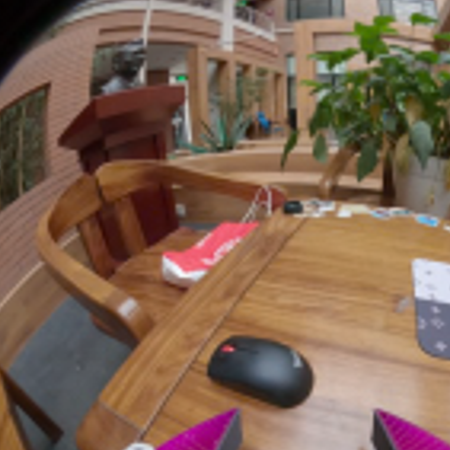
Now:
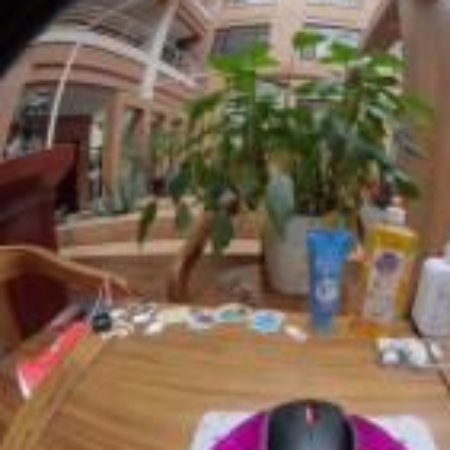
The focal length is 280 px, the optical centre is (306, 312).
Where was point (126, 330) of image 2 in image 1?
[317, 214]
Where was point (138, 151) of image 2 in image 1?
[227, 97]
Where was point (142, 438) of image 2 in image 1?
[371, 270]
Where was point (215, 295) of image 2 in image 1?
hidden
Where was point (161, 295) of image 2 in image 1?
hidden
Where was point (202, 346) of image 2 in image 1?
[390, 227]
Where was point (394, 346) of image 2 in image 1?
out of view
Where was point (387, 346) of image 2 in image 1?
out of view
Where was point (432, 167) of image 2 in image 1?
out of view
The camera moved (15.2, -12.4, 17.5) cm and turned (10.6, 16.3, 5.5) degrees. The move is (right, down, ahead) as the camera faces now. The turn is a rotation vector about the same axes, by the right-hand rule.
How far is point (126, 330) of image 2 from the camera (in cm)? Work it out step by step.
Match in image 1: (317, 214)
Lens distortion: too large to triangulate
Estimated depth ≈ 40.1 cm
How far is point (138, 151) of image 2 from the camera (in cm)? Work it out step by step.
Match in image 1: (227, 97)
Lens distortion: too large to triangulate
Estimated depth ≈ 438.7 cm
